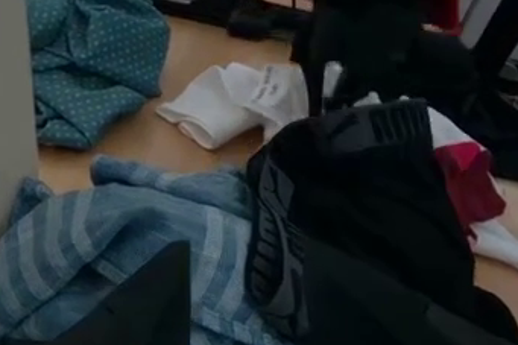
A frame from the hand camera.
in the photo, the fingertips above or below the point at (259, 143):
below
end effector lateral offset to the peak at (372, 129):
9.7 centimeters right
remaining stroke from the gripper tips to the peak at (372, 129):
21.5 centimeters
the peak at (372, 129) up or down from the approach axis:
down
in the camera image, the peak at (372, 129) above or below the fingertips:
above
